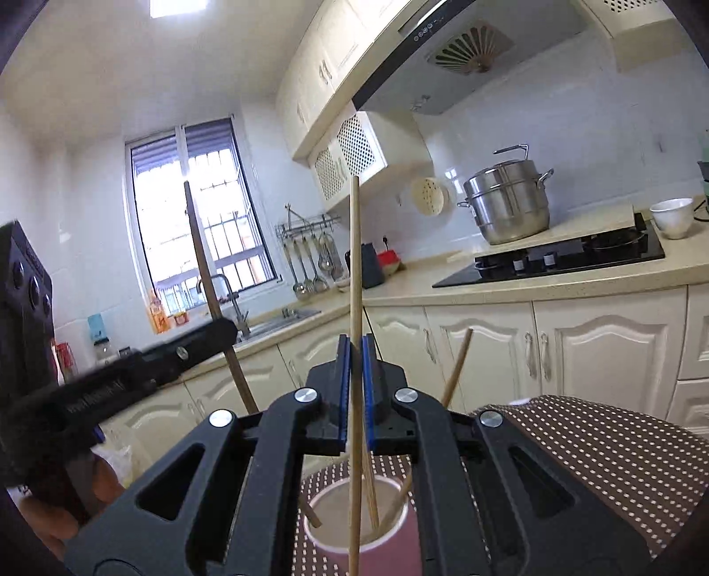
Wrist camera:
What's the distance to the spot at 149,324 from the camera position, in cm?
around 121.2 cm
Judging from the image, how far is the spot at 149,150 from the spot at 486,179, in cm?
around 208.1 cm
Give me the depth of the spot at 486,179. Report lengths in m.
around 0.744 m
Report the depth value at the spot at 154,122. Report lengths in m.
around 1.284 m
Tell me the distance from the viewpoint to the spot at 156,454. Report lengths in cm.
around 69.7 cm
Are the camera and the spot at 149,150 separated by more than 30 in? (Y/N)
Y
